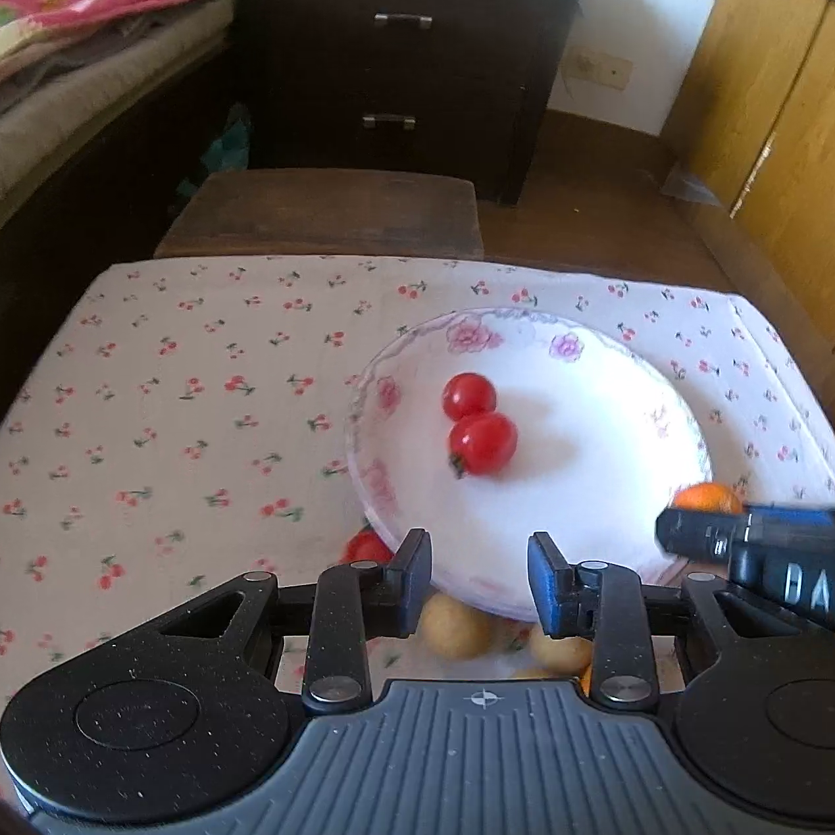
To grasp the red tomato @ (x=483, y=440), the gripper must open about 3.3 cm.
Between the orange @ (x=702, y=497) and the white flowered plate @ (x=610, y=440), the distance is 10.4 cm.
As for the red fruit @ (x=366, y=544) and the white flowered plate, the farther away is the white flowered plate.
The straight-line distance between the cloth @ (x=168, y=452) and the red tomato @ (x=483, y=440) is 16.6 cm.
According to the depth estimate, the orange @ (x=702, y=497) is 17.4 cm from the camera.
